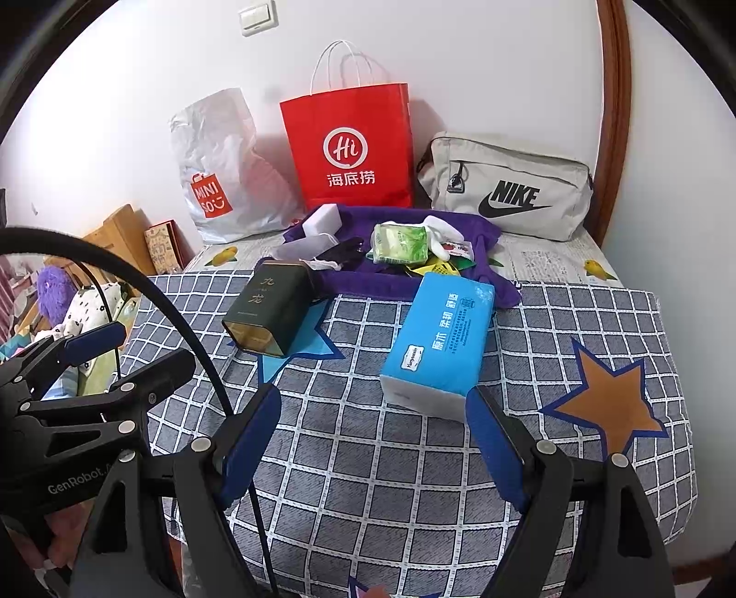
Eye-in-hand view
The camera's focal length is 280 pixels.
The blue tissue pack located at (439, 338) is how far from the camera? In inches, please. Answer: Along the camera's viewing axis, the blue tissue pack located at (439, 338) is 10.5 inches out.
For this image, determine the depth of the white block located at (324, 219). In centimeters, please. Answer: The camera is separated from the white block located at (324, 219) by 48.4 centimeters.
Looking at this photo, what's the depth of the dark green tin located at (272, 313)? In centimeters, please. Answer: Seen from the camera, the dark green tin located at (272, 313) lies at a depth of 31.6 centimeters.
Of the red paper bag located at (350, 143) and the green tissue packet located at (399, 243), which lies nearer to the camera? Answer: The nearer to the camera, of the red paper bag located at (350, 143) and the green tissue packet located at (399, 243), is the green tissue packet.
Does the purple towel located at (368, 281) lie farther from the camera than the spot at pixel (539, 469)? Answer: Yes
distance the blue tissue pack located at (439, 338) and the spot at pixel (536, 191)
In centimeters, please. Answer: Taking depth into account, the blue tissue pack located at (439, 338) and the spot at pixel (536, 191) are 37.8 centimeters apart.
